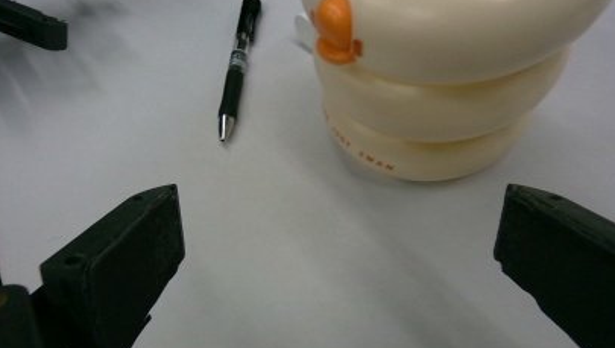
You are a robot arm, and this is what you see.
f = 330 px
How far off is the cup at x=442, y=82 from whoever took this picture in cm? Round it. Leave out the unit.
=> 11
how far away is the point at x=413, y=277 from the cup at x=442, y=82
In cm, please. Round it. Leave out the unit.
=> 9
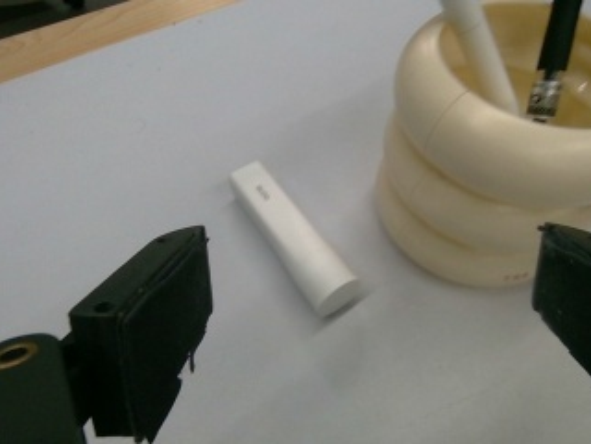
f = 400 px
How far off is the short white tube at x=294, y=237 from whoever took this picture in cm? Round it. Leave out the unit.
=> 19
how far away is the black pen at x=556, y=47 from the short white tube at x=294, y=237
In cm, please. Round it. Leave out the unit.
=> 14
